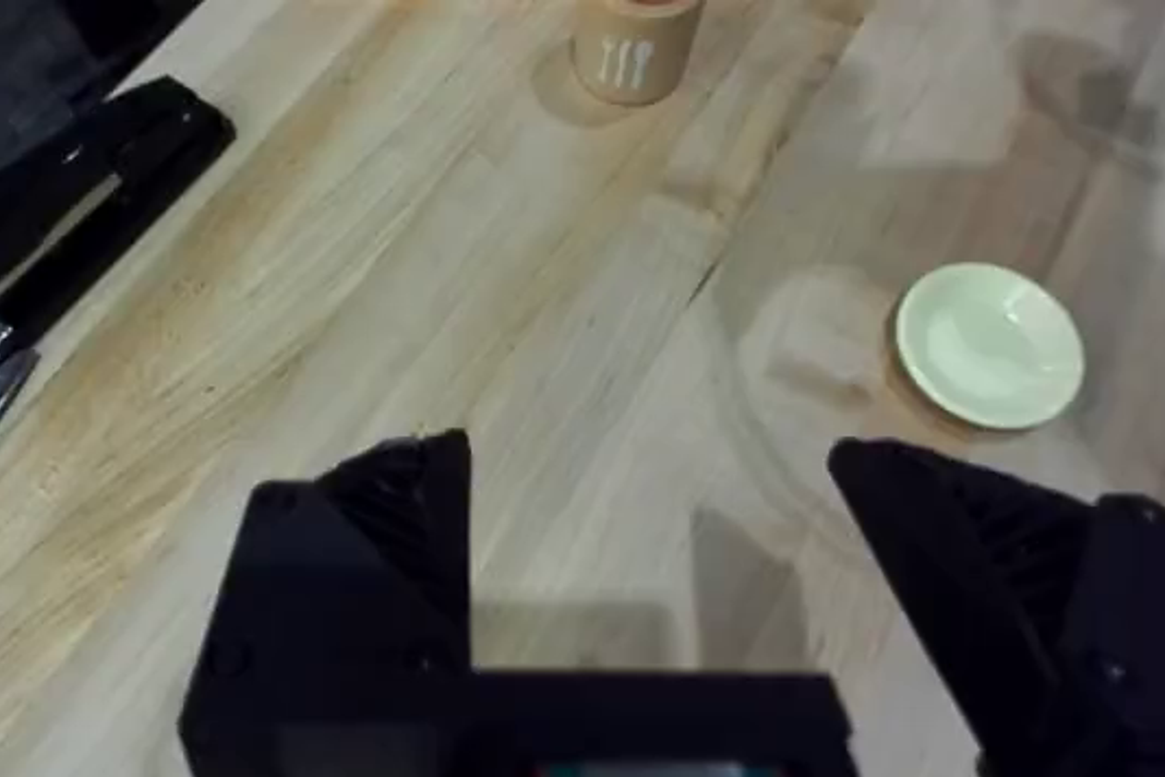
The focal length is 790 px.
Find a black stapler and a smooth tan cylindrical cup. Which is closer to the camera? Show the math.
Black stapler: pixel (42, 230), depth ≈ 34.7 cm
Smooth tan cylindrical cup: pixel (629, 51), depth ≈ 38.3 cm
Compare the depths: 34.7 < 38.3
Answer: black stapler
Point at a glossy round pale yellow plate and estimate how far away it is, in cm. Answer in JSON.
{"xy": [989, 345], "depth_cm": 35.9}
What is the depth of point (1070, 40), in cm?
42.7
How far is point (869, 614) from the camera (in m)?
0.322
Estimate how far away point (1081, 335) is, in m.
0.365
